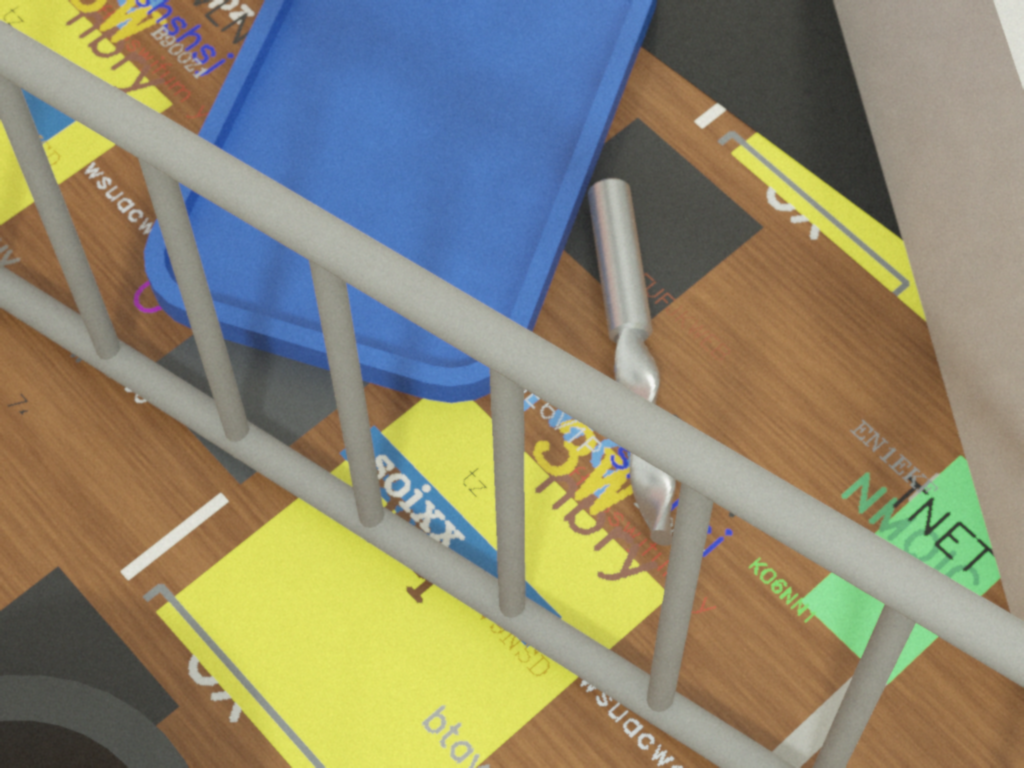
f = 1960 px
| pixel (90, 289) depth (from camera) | 20.5 inches |
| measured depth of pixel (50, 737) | 18.8 inches |
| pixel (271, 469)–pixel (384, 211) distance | 3.6 inches |
